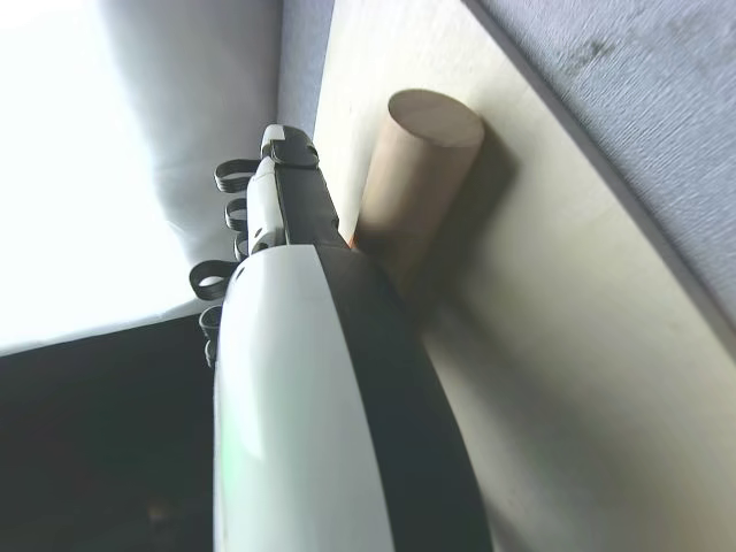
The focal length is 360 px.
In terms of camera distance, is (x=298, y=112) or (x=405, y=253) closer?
(x=405, y=253)

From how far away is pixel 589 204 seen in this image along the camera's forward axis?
80 mm

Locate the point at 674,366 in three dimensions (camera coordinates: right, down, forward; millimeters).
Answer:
(60, 12, 72)

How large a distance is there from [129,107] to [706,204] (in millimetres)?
325

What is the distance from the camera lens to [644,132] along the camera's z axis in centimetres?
7.0

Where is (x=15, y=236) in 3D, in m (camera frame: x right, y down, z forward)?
(-0.321, -0.061, 0.301)

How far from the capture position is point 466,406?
0.143 metres

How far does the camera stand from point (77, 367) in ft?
1.486

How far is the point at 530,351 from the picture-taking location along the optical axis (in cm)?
10.6

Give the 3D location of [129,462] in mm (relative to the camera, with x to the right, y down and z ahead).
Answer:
(-352, 218, 490)

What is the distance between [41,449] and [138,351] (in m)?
0.179

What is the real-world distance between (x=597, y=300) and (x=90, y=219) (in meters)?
0.396

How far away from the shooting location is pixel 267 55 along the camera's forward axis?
0.248 metres

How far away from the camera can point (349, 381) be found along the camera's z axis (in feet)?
0.196

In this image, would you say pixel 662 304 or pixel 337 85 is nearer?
pixel 662 304

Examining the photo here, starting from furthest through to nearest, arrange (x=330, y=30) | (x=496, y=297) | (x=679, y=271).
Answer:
(x=330, y=30) → (x=496, y=297) → (x=679, y=271)

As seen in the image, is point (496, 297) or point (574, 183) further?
point (496, 297)

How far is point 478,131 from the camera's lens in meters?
0.090

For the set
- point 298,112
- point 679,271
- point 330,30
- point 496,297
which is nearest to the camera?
point 679,271

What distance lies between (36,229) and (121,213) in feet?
0.234

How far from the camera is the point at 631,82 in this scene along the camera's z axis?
7.0 centimetres

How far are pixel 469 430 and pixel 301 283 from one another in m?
0.104

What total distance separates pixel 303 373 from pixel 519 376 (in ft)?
0.254
